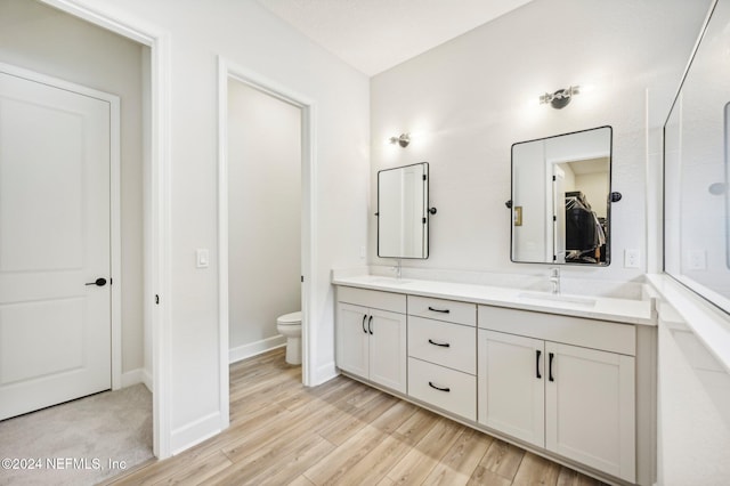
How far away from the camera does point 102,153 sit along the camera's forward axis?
94.8 inches

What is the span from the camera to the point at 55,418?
2.04 meters

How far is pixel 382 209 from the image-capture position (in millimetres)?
2971

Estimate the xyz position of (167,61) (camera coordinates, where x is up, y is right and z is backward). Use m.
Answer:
(0.99, -1.08, -1.68)

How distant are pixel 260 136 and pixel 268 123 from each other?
0.61 feet

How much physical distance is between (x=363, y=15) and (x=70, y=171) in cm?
243

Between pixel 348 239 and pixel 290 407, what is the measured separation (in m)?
1.43

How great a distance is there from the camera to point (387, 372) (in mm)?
2328

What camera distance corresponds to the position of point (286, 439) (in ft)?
6.03

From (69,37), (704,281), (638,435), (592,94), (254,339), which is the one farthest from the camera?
(254,339)

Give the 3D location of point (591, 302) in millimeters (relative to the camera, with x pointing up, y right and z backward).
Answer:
(-345, 1303, -1774)

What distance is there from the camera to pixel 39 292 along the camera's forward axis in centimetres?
215

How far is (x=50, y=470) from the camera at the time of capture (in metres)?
1.57

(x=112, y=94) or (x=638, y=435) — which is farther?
(x=112, y=94)

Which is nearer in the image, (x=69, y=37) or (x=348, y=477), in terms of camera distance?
(x=348, y=477)

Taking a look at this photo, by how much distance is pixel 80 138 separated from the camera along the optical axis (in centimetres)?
231

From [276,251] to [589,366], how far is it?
2.94 metres

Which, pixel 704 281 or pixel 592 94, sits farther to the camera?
pixel 592 94

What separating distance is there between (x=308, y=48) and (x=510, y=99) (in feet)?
5.31

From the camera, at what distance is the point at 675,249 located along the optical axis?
4.53ft

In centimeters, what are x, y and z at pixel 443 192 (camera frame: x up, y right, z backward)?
(43, 66, -260)

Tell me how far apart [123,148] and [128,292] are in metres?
1.18

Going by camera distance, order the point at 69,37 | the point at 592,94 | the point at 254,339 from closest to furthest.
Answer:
the point at 592,94
the point at 69,37
the point at 254,339
